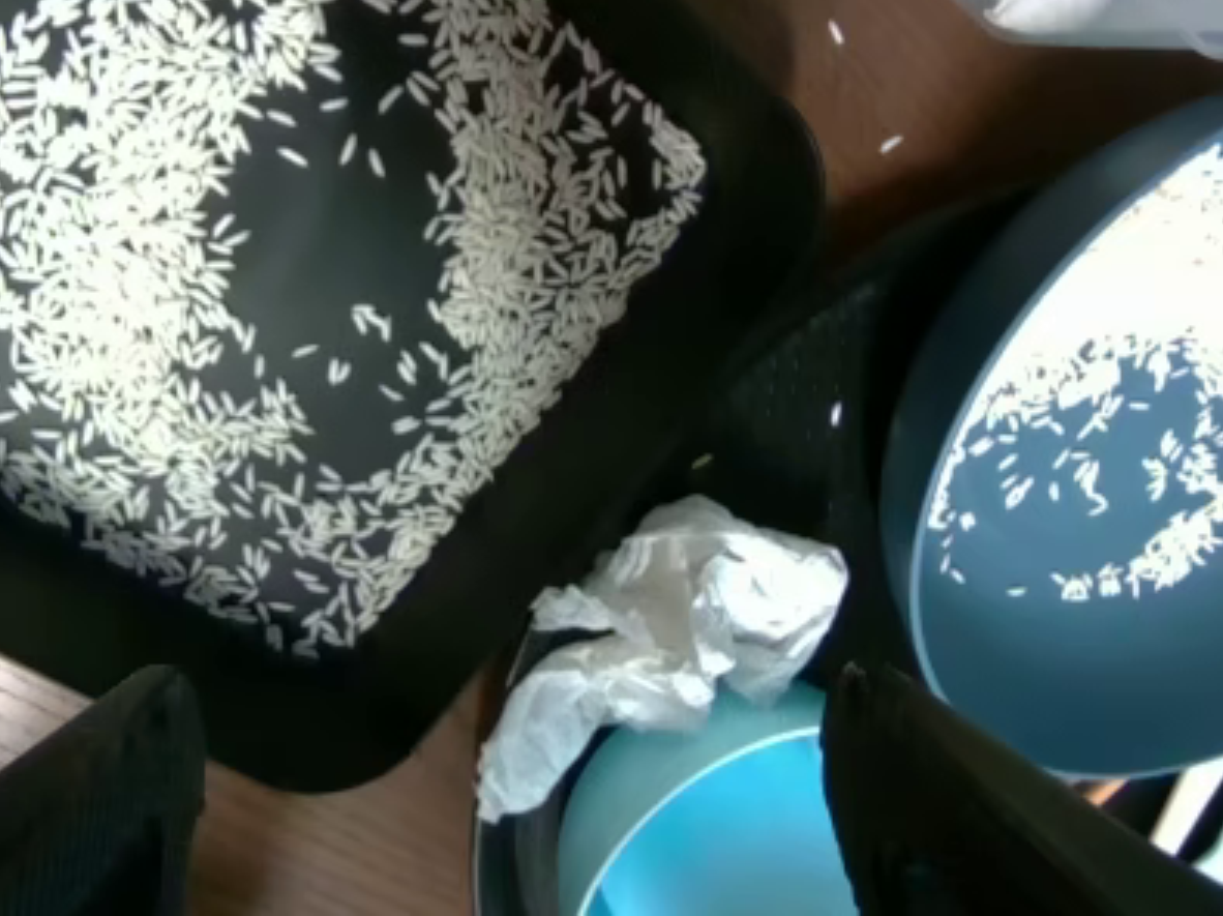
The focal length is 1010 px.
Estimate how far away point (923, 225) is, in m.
0.259
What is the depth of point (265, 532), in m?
0.245
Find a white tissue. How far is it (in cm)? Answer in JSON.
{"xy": [712, 594], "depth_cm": 24.5}
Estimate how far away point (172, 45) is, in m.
0.210
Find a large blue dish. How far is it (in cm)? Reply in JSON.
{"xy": [1134, 684], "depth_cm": 30.4}
